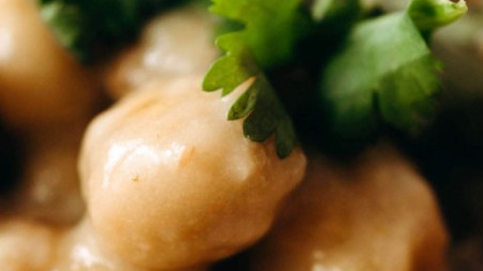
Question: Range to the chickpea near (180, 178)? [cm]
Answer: That's 13.5 cm.

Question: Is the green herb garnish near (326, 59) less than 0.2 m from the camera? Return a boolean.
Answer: true

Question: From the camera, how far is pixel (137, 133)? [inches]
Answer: Pixel (137, 133) sits about 5.4 in away.

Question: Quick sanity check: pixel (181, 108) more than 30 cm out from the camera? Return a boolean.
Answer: false

